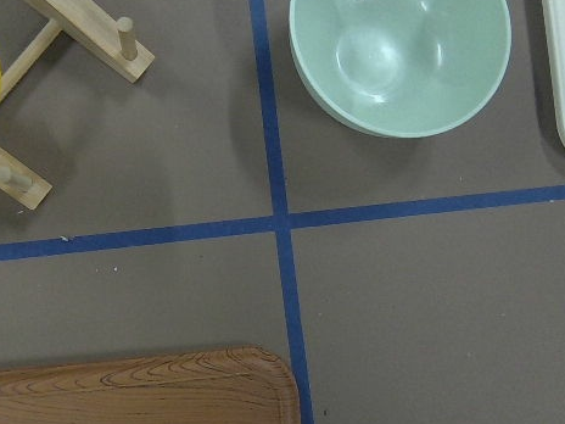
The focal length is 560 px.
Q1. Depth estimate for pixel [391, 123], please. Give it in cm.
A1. approx. 35.2 centimetres

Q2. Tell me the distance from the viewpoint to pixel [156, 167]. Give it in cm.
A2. approx. 35.4 centimetres

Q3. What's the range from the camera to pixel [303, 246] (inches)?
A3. approx. 14.5 inches

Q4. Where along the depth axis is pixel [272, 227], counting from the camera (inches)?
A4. approx. 14.4 inches

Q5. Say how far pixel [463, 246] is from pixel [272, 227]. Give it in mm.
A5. approx. 131 millimetres

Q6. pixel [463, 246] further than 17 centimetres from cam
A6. yep

